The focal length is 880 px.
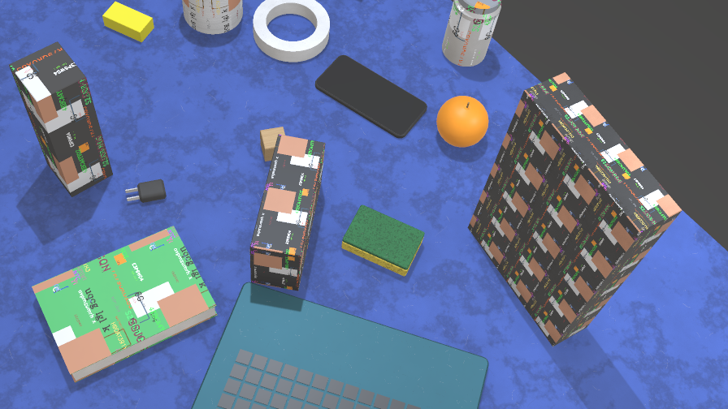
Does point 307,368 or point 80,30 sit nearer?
point 307,368

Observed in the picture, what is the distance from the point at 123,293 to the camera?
41.29 inches

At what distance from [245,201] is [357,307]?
0.686ft

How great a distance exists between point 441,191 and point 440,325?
0.649 feet

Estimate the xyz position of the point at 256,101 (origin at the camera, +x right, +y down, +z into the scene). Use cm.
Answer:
(-15.3, -14.6, 124.7)

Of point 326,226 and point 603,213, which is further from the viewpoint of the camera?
point 326,226

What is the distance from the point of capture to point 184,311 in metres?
1.045

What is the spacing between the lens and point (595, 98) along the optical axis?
237.8 centimetres

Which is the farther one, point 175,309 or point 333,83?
point 333,83

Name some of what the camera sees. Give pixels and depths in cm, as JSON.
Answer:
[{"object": "book", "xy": [124, 303], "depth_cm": 104.3}, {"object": "charger", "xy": [149, 191], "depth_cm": 113.8}, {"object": "box", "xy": [567, 208], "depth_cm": 93.9}]

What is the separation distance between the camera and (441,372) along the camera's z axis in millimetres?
1055

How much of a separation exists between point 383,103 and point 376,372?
1.331 ft

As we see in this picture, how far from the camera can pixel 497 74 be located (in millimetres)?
1317

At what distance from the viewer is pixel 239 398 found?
101.5 centimetres

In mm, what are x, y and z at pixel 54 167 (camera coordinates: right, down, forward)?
(-399, -48, 1127)

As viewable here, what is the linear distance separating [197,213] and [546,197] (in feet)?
1.499

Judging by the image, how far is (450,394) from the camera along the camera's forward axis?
1.042 metres

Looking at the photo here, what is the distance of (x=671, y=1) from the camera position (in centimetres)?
259.6
